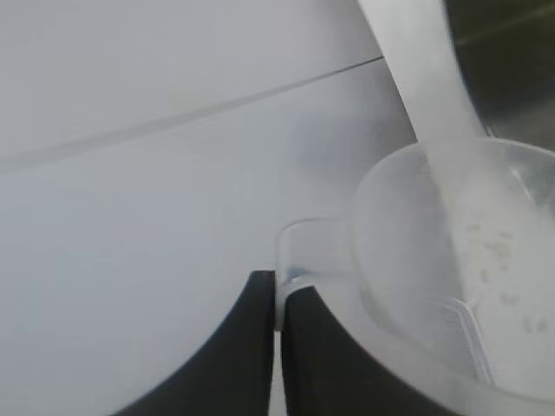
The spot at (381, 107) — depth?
52.0 cm.

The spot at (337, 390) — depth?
6.7 cm.

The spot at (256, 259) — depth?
44.8 cm.

